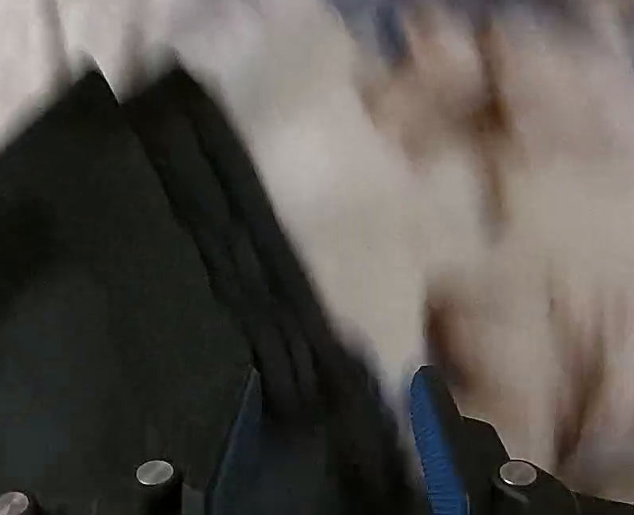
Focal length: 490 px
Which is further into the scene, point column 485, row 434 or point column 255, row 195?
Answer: point column 255, row 195
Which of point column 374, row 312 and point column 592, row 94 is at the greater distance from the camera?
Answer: point column 374, row 312
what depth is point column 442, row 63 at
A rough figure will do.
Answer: ~16 cm
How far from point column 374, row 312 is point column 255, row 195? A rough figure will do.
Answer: ~7 cm
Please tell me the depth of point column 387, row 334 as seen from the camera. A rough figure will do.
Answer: ~18 cm
